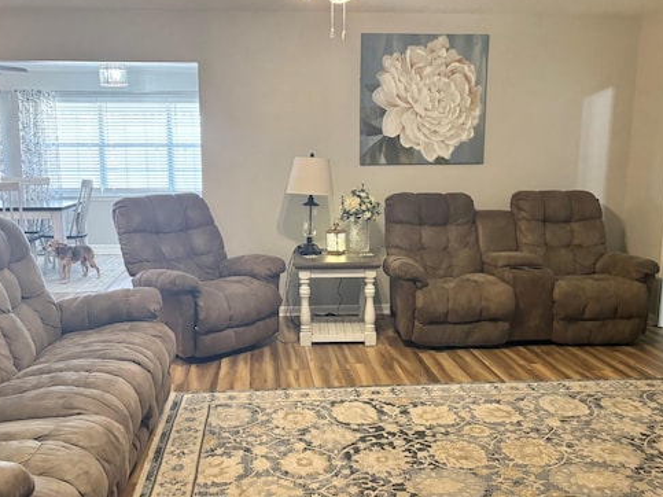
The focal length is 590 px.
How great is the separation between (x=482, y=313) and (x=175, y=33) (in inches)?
123

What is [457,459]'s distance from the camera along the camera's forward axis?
103 inches

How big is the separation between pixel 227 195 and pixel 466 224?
1929 mm

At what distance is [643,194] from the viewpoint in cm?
491

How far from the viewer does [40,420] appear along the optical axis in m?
1.95

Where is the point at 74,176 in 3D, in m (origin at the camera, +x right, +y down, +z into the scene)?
(-3.54, -0.99, 8.07)

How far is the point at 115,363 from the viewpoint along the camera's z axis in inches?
96.8

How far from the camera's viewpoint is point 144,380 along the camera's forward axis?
2451mm

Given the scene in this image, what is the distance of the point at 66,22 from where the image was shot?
4468 millimetres

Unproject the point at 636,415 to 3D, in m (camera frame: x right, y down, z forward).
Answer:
(1.57, 0.86, 3.08)

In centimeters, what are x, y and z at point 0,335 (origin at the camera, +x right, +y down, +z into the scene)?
(-141, 37, 248)

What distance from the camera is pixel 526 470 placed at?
2.54 metres

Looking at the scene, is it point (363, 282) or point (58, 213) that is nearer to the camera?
point (363, 282)

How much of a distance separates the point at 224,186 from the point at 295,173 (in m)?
0.79

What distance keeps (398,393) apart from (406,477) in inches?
35.1

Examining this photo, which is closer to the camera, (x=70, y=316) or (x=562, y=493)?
(x=562, y=493)

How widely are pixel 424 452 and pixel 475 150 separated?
294cm

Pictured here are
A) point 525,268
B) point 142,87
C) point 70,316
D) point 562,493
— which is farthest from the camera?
point 142,87

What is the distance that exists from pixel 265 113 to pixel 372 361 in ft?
7.10

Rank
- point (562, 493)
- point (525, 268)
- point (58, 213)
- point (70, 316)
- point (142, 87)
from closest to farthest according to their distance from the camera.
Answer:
point (562, 493) → point (70, 316) → point (525, 268) → point (58, 213) → point (142, 87)

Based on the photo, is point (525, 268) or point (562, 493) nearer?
point (562, 493)

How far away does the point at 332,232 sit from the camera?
4.38 metres

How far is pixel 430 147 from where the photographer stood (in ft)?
16.0
